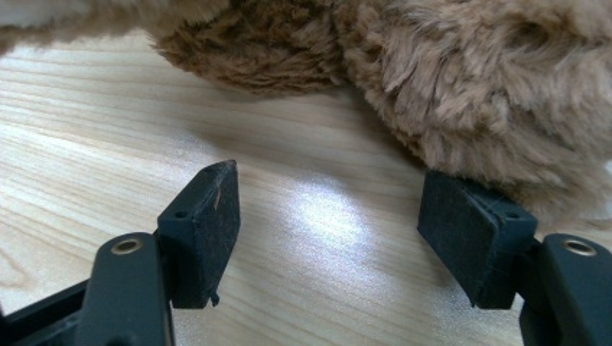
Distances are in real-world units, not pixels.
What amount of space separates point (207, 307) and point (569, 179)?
9.6cm

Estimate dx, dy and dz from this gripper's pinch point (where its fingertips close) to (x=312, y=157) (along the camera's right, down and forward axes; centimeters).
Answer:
(-0.6, -1.2, 0.5)

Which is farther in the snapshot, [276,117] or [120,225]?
[276,117]

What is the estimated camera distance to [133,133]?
12.3cm

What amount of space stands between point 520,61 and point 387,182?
59 mm

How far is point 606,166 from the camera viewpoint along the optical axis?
6.3 cm

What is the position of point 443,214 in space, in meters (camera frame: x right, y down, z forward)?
(0.034, 0.010, 0.077)

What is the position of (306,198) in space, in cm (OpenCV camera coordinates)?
(0.0, 0.9, 10.9)

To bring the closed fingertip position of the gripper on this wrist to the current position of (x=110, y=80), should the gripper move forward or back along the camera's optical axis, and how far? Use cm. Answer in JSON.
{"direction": "forward", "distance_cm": 2.5}

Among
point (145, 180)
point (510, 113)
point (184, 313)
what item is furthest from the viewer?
point (145, 180)

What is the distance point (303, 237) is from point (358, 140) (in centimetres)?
4.4

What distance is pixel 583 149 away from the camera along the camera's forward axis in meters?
0.060

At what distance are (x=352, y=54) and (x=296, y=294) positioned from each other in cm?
7.3

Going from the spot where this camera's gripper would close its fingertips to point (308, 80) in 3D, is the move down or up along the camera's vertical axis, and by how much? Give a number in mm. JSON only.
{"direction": "up", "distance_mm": 42}

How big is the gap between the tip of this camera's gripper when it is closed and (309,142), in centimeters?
2.1

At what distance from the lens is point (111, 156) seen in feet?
0.387

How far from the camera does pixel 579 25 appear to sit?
54 millimetres

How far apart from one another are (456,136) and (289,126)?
0.067m

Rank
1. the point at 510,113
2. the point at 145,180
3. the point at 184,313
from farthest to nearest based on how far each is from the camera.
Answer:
the point at 145,180, the point at 184,313, the point at 510,113

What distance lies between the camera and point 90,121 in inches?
4.96

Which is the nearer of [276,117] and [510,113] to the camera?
[510,113]

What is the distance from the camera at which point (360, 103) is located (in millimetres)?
130

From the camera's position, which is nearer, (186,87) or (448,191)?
(448,191)

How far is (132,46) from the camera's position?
0.147 m

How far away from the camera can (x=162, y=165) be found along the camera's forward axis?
11.6 centimetres

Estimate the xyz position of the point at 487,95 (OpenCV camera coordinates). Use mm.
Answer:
(38, -16, 65)

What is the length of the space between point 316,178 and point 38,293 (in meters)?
0.094
